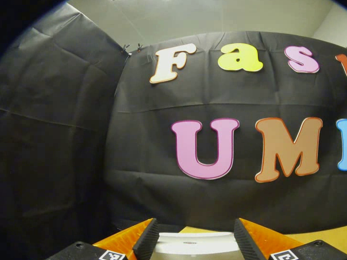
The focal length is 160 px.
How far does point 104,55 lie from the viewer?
70.7 centimetres

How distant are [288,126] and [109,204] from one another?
1.044 metres

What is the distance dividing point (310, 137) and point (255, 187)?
35.3 centimetres

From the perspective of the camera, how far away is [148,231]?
0.108 meters

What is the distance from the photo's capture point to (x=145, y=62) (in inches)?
34.80

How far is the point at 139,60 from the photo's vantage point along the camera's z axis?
910 mm

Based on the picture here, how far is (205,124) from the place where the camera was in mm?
664

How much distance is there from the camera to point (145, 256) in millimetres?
79

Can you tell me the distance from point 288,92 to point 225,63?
344 millimetres

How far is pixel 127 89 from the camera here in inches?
34.80

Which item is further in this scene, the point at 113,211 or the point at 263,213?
the point at 113,211

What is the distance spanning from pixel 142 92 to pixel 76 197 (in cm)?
70.2

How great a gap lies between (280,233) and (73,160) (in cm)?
105.2

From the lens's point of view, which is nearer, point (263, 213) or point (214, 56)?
point (263, 213)

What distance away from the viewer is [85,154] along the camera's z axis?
0.645 m

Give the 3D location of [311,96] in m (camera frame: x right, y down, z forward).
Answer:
(0.589, -0.199, 0.451)

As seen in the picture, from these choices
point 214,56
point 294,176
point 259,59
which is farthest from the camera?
point 214,56

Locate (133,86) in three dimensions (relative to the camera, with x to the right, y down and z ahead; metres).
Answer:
(-0.249, -0.306, 0.875)

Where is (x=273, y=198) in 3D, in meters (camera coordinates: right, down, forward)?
(0.429, 0.333, 0.492)

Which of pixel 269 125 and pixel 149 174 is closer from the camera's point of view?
pixel 269 125

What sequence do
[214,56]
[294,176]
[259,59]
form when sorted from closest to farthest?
1. [294,176]
2. [259,59]
3. [214,56]

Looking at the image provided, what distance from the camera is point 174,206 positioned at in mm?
678

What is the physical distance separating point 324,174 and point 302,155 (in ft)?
0.545
